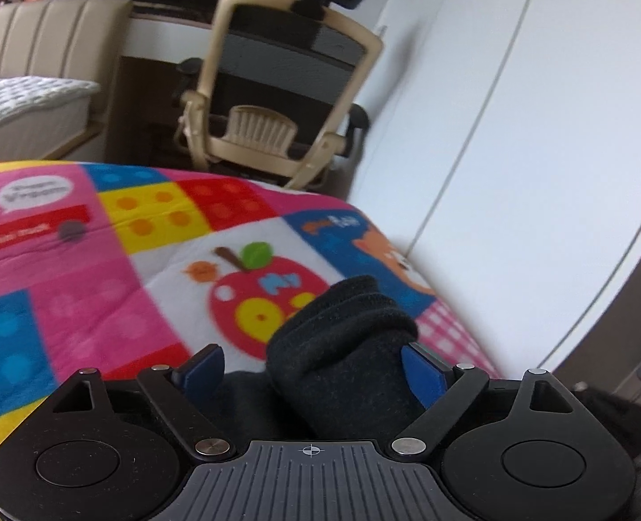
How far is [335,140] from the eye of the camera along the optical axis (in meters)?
0.96

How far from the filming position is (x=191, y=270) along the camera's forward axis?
27.6cm

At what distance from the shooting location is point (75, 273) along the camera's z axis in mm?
212

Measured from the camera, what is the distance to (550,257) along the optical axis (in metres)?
0.36

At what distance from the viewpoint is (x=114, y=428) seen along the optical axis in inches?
2.35

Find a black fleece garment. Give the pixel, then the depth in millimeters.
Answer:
(344, 349), 137 millimeters

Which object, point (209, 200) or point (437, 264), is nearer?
point (209, 200)

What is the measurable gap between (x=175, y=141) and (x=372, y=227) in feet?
2.54

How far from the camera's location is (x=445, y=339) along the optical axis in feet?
1.08

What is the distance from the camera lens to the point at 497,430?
0.06 meters

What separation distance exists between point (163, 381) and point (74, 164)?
0.37 metres

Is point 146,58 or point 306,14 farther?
point 146,58

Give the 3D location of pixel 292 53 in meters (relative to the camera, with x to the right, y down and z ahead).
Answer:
(-0.073, -0.572, 0.801)

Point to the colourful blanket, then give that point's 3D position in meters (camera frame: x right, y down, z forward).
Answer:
(86, 260), at (-0.190, -0.001, 0.226)

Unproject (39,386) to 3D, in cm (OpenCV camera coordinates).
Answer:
(-16.7, 7.4, 13.6)

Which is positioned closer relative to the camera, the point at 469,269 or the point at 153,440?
the point at 153,440

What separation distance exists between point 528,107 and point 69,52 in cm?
135.5

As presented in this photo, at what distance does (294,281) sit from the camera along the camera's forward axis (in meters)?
0.32

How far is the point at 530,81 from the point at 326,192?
87.9cm
